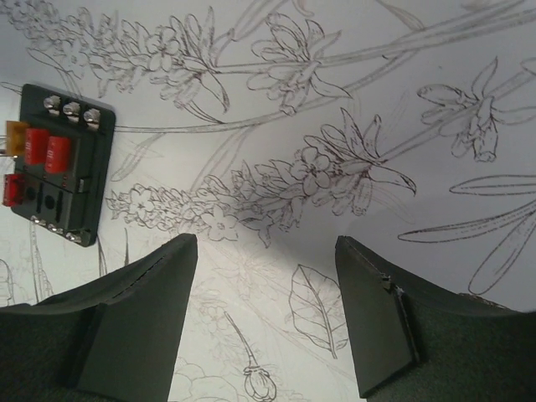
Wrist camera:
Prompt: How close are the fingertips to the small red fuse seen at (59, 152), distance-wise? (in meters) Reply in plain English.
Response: I estimate 0.116 meters.

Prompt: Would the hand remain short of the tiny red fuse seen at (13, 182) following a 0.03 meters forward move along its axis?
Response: Yes.

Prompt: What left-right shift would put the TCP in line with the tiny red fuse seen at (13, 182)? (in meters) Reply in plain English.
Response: Approximately 0.139 meters left.

